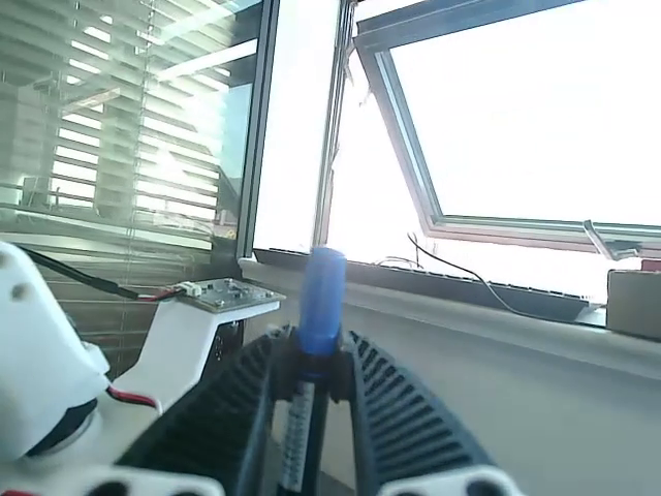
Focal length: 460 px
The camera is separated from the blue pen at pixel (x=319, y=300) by 12 centimeters.
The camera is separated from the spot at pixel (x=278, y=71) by 82 centimeters.
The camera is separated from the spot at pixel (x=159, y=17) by 71 centimeters.
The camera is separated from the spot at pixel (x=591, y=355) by 40 centimeters.
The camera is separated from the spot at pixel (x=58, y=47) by 62 centimeters.
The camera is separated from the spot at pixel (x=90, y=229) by 65 centimeters.
